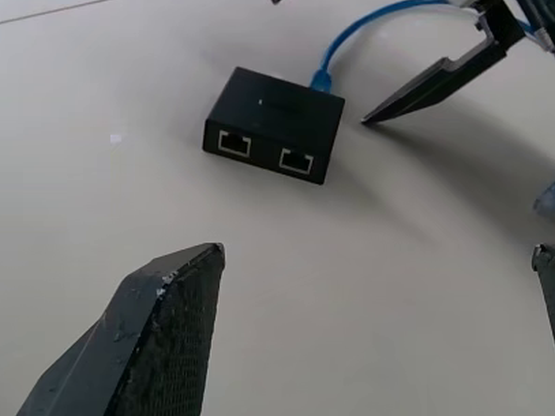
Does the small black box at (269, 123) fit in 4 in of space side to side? yes
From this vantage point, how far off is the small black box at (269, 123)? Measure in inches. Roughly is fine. 9 in
